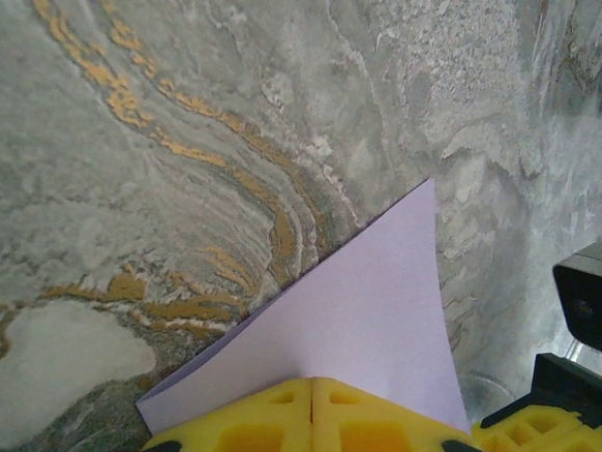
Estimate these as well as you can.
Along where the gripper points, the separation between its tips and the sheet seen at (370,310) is 0.025 meters.
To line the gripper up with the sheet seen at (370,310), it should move 0.017 meters to the right and 0.008 meters up.
